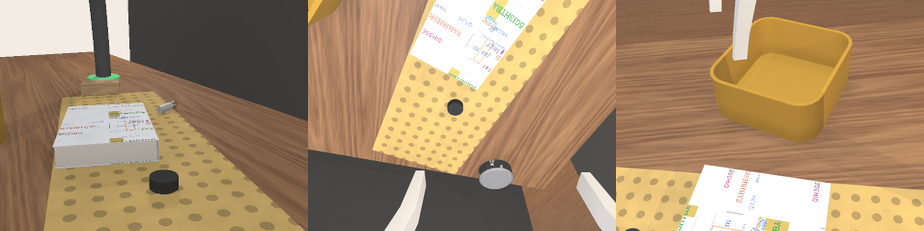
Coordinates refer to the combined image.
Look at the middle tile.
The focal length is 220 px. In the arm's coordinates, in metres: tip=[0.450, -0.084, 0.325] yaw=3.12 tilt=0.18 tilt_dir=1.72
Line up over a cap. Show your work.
Cap: pixel (455, 107)
Where the gripper would land: (471, 18)
Offset right in the picture: about -0.027 m
Offset up in the picture: about -0.172 m
Picture right, in the arm's axes = (cos(yaw), sin(yaw)) = (cos(3.12), sin(3.12)) = (-1.000, 0.022)
Picture up, in the arm's axes = (-sin(yaw), cos(yaw)) = (-0.022, -1.000)
Move = offset right * picture right + offset up * picture up = -0.027 * (-1.000, 0.022) + (-0.172) * (-0.022, -1.000) = (0.031, 0.171) m
New position = tip + move = (0.450, -0.084) + (0.031, 0.171) = (0.481, 0.087) m
Length of the move = sqrt(0.031^2 + 0.171^2) = 0.174 m
Lined up before the move (within 0.02 m)? 0.174 >= 0.02, so no
